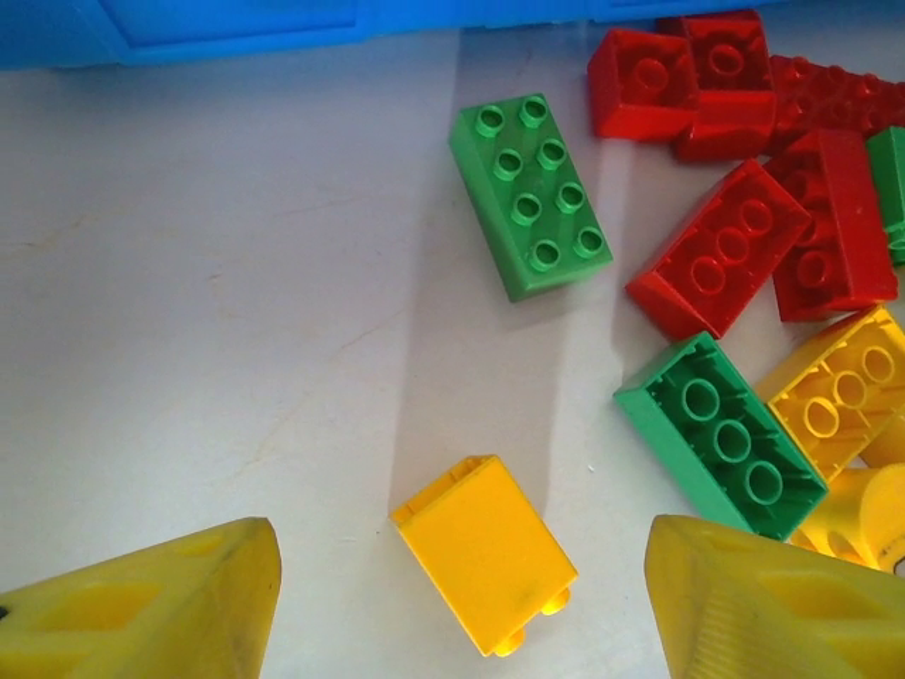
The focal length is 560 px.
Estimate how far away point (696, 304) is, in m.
0.180
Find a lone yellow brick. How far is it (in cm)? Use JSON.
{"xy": [485, 552], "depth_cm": 13.9}
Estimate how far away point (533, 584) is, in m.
0.139
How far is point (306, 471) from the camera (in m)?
0.164
